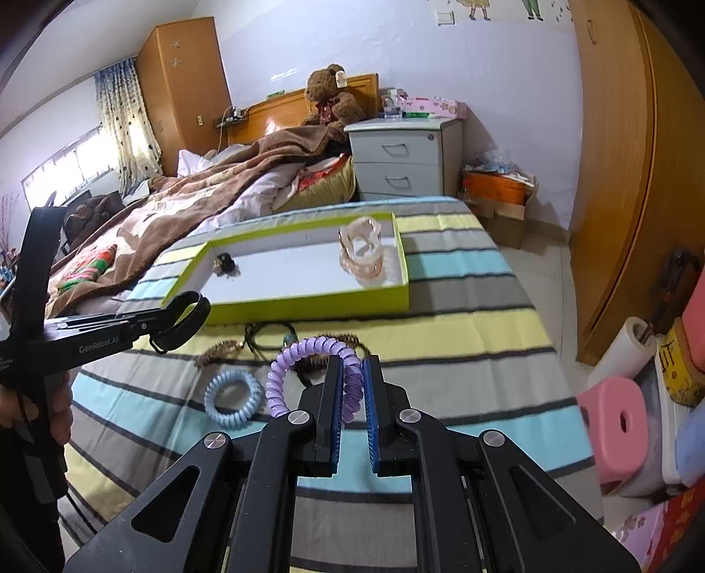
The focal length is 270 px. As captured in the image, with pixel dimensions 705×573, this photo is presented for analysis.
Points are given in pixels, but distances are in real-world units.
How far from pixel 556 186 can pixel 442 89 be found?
0.750 meters

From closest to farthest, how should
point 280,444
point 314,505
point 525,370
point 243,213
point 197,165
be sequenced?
point 280,444, point 314,505, point 525,370, point 243,213, point 197,165

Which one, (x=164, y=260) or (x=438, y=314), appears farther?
(x=164, y=260)

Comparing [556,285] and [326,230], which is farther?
[556,285]

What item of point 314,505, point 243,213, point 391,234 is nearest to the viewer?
point 314,505

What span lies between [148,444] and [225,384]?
0.102m

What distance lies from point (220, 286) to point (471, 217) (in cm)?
37.0

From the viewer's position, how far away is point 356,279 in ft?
0.961

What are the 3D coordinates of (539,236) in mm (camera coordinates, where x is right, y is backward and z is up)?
(1005, -1168, 316)

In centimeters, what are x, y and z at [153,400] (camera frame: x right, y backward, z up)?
(-19.5, -20.3, -10.4)

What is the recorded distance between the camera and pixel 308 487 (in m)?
0.141

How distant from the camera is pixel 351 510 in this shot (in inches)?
5.01

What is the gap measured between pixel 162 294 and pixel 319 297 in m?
0.285

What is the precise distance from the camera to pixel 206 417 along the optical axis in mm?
188

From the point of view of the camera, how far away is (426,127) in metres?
0.806

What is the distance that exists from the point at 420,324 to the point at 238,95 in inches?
97.40

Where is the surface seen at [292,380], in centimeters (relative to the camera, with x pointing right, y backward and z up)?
(-4.7, -21.0, -6.9)

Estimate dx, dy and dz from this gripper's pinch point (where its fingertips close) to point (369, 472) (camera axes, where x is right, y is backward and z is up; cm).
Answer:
(1.1, -1.7, -7.5)

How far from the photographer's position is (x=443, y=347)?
0.690ft

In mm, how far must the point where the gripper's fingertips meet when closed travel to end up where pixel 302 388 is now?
91

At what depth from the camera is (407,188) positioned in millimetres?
1020

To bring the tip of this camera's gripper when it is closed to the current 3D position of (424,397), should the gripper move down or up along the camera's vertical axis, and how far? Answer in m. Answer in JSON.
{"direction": "down", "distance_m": 0.036}

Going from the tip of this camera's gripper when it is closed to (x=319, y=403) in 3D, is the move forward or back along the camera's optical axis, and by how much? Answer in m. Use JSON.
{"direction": "back", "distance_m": 0.043}

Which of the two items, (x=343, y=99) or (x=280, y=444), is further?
(x=343, y=99)

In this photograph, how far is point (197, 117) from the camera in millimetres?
1608

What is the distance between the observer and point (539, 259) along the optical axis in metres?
1.037

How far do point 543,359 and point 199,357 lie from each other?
1.039 ft
